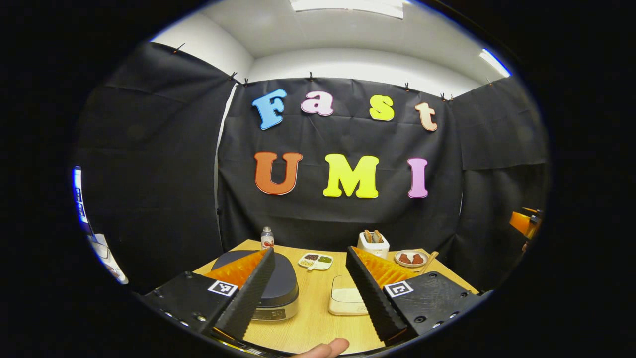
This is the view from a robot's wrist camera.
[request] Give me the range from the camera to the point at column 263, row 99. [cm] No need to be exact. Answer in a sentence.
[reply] From the viewpoint of this photo, the point at column 263, row 99 is 94 centimetres away.
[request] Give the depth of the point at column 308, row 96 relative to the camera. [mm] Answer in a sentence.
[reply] The point at column 308, row 96 lies at roughly 929 millimetres from the camera.
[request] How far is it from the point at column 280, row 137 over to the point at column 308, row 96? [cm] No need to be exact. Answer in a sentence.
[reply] A string stretched from the point at column 280, row 137 to the point at column 308, row 96 would measure 38 centimetres.
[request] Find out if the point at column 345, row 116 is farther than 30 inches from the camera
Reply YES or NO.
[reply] YES
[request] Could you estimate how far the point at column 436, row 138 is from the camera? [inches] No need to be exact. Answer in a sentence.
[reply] Seen from the camera, the point at column 436, row 138 lies at a depth of 33 inches.
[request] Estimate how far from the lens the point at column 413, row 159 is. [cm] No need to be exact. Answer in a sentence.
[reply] Looking through the camera, the point at column 413, row 159 is about 85 centimetres away.
